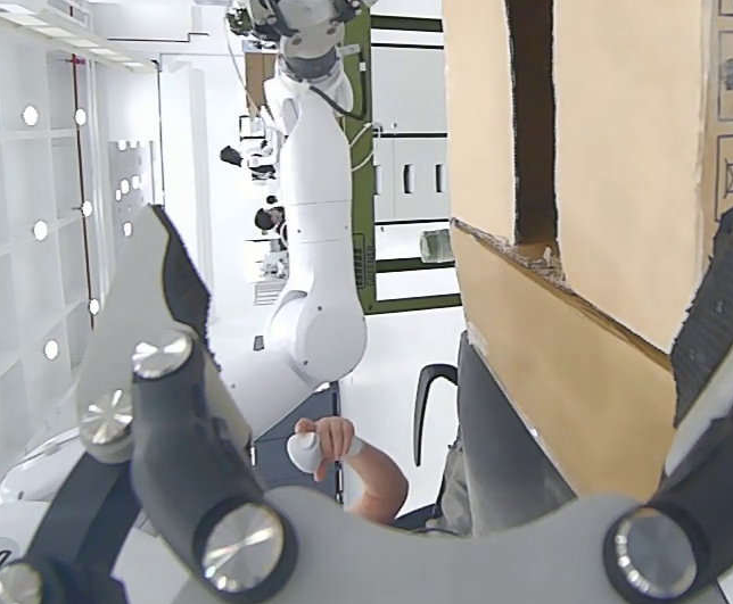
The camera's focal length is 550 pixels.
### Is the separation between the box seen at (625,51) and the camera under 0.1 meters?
No

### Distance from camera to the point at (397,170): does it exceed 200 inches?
No

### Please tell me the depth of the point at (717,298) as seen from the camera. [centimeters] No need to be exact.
8 centimeters

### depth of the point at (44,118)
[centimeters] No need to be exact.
695 centimeters

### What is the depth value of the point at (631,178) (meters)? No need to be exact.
0.22 meters

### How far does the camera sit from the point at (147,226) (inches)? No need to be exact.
4 inches

